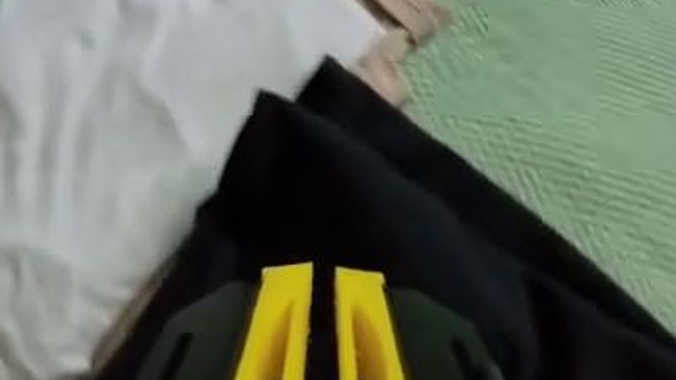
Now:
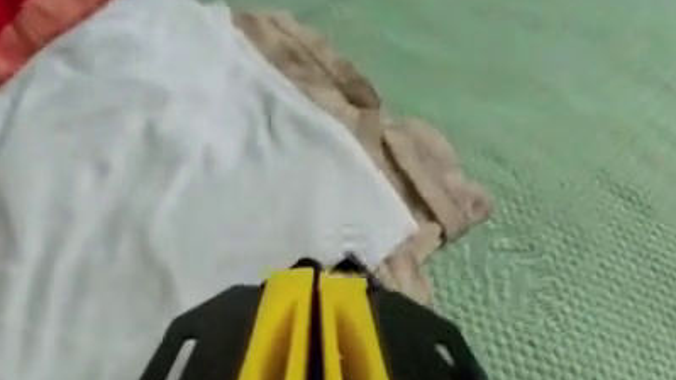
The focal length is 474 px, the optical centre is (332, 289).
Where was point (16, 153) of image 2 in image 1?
[3, 48]
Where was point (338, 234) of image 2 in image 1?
[314, 45]
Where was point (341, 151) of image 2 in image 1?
out of view
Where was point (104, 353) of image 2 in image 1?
[117, 190]
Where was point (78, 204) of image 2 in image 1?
[71, 74]
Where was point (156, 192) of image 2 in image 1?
[141, 46]
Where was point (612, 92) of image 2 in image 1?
out of view
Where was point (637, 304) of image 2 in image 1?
[606, 79]
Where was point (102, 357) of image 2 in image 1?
[116, 193]
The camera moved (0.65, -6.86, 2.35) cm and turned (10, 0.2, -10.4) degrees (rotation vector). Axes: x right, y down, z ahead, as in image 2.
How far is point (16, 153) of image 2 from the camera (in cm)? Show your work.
Match in image 1: (3, 48)
Lens distortion: too large to triangulate
Depth by eye ≈ 26.1 cm
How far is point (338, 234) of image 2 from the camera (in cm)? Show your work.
Match in image 1: (314, 45)
Lens distortion: too large to triangulate
Depth by eye ≈ 26.8 cm
